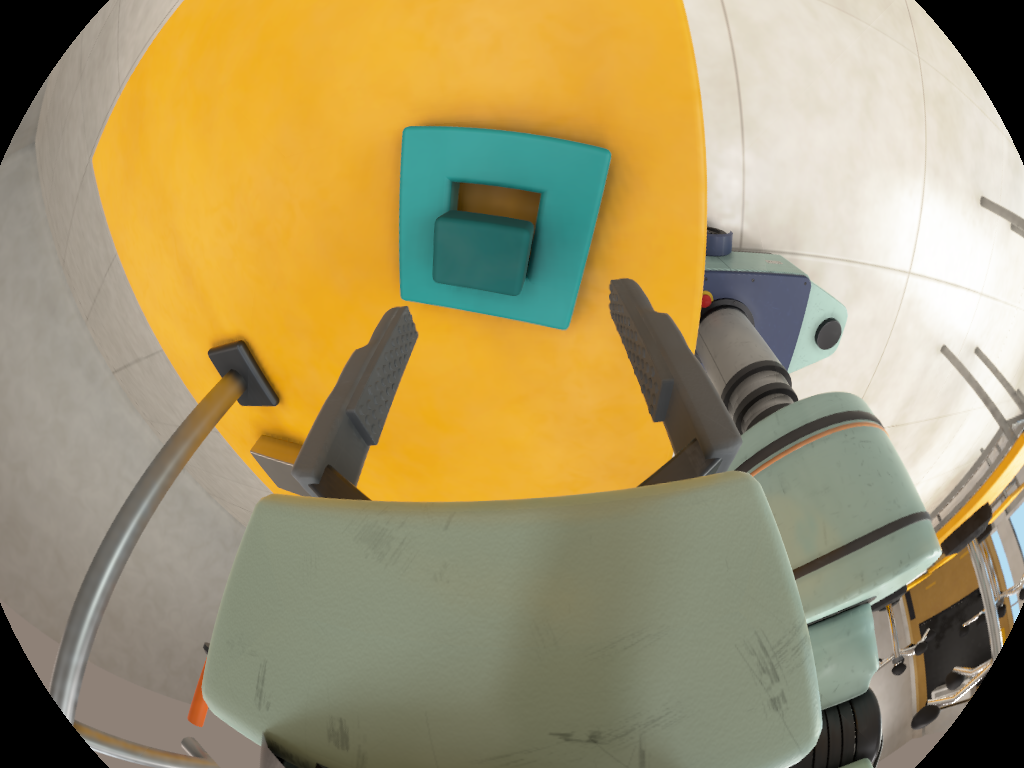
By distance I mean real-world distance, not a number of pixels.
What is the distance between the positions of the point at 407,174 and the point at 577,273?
0.119m

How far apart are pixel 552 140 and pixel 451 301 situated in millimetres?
121

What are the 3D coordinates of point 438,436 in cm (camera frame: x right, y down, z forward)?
(-7.8, 5.6, 34.7)

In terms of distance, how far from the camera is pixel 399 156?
0.576 feet

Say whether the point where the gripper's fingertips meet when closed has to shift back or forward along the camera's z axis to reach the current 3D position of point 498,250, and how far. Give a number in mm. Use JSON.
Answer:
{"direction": "forward", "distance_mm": 33}

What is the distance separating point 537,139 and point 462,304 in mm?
116

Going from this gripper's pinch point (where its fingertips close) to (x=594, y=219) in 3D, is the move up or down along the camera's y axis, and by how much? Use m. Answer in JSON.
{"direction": "up", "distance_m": 0.062}

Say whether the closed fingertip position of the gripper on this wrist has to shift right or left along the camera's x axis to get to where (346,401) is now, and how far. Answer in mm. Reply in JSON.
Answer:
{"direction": "left", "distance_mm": 46}

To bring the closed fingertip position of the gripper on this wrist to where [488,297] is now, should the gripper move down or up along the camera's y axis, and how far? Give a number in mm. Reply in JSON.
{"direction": "up", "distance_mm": 25}

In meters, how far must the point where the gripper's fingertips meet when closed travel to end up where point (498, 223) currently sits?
0.059

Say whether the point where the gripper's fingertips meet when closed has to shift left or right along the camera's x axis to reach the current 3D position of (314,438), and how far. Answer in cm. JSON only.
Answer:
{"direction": "left", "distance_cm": 5.2}

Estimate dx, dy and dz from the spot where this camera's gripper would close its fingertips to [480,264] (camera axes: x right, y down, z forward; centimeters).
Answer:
(-1.6, -3.3, 4.0)

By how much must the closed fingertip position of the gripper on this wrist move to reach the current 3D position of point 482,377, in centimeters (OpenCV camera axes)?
(-2.4, 2.5, 15.4)

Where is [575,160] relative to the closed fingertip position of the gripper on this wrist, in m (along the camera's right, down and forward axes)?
(0.035, -0.088, 0.018)

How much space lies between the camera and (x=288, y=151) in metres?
0.172

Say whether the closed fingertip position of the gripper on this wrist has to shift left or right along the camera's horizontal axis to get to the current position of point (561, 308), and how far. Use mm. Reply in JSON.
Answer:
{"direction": "right", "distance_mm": 33}

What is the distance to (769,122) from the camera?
0.519 metres

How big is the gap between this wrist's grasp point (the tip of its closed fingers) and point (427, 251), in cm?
9.9

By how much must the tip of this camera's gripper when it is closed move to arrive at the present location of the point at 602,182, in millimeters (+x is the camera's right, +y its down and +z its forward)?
(50, -78, 23)

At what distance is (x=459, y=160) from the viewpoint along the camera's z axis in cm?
15.7
